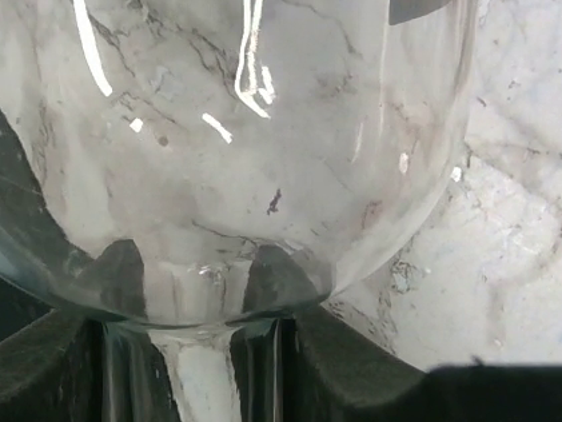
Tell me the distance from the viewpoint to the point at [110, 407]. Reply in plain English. The depth is 0.107 m.
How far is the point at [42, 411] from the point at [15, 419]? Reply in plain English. It's about 0.010 m.
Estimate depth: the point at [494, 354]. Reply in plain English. Close to 0.228 m.
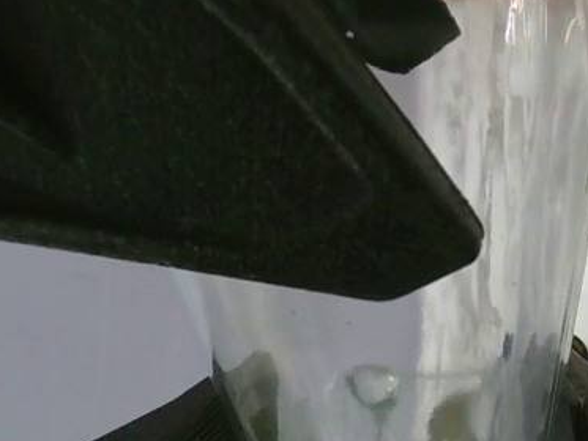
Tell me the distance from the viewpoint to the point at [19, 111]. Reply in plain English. The depth is 0.063 m.
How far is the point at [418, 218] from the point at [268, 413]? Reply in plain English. It's about 0.065 m.
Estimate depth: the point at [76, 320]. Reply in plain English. Close to 0.680 m.
